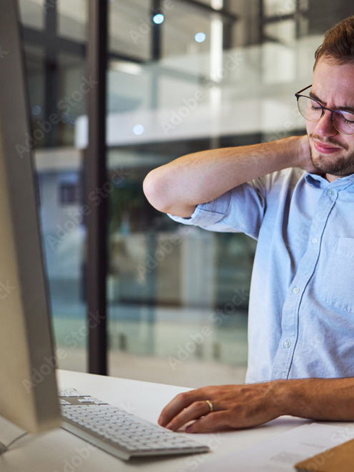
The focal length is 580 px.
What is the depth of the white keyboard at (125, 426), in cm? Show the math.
Edges: (59, 390), (205, 452)
Real span ≈ 24.9 cm
Apparent span = √((205 − 59)² + (452 − 390)²) = 159 px
Depth = focal length × real span ÷ apparent span = 580 × 24.9 ÷ 159 = 90.8 cm
